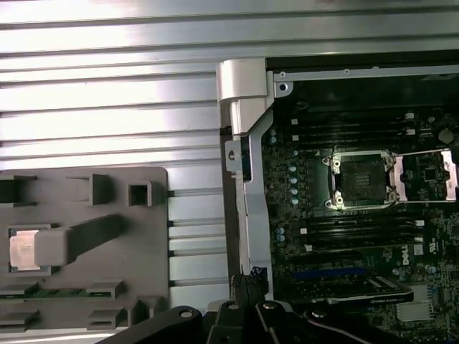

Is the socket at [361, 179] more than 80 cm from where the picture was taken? Nope.
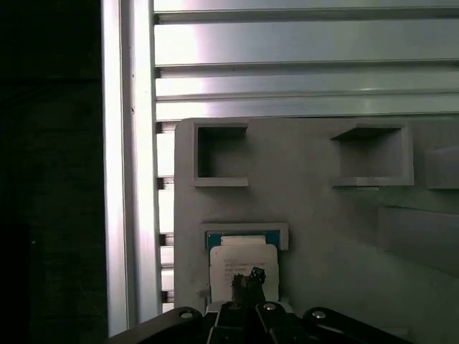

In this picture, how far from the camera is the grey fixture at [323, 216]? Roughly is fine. It's roughly 20 cm from the lens.
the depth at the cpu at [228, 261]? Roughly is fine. Maybe 18 cm.
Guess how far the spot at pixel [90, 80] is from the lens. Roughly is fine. Looks like 103 cm.
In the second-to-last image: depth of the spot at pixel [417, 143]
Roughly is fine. About 37 cm from the camera.
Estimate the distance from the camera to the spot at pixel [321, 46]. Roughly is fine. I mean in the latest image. 21 cm or so.
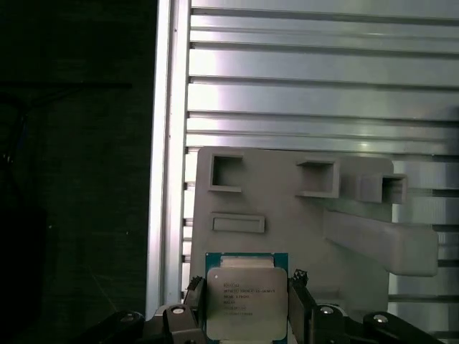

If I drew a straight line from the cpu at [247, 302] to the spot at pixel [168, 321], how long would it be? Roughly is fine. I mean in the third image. It comes to 6 cm.
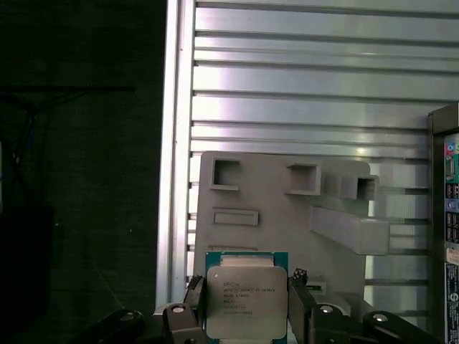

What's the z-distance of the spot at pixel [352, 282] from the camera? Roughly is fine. Its depth is about 36 cm.
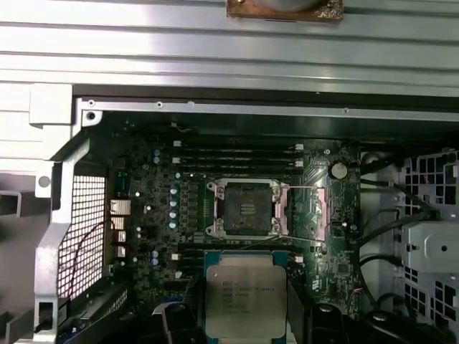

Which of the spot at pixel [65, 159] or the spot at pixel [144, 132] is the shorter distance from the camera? The spot at pixel [65, 159], it seems.
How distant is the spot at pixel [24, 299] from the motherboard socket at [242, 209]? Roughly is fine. About 30 cm.
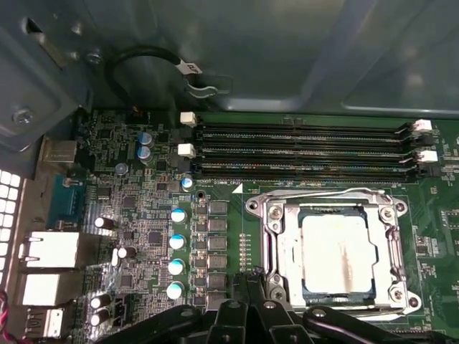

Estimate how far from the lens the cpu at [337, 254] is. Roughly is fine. Roughly 16 cm.
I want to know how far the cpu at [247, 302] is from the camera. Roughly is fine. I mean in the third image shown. It's 15 cm away.
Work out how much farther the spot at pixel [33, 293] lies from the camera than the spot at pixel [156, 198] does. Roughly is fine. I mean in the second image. The spot at pixel [33, 293] sits 80 cm further back.
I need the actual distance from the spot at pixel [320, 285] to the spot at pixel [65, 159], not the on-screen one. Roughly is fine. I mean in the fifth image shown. Around 32 cm.
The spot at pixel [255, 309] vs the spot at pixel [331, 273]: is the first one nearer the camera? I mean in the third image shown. Yep.
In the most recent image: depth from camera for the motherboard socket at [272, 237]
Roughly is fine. Roughly 17 cm.
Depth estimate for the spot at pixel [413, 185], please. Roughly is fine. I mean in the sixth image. The depth is 19 cm.
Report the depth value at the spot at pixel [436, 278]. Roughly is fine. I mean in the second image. It's 20 cm away.
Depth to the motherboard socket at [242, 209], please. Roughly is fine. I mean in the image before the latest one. 35 cm from the camera.
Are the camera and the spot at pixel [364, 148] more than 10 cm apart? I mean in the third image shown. Yep.
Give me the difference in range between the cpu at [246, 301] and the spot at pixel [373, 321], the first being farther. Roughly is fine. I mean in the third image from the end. Close to 4 cm.
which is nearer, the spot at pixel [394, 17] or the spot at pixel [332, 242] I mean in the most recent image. The spot at pixel [394, 17] is the nearer one.
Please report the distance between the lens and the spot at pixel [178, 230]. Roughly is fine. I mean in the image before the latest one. 35 cm.
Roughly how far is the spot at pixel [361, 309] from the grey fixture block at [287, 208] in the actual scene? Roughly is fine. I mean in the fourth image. 14 cm
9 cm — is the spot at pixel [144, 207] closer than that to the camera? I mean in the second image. Nope.
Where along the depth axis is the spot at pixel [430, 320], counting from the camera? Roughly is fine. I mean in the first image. Close to 36 cm.
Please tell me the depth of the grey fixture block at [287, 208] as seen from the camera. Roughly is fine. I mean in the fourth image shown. The grey fixture block at [287, 208] sits about 36 cm away.
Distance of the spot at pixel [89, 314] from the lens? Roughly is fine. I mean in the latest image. Depth: 16 cm.
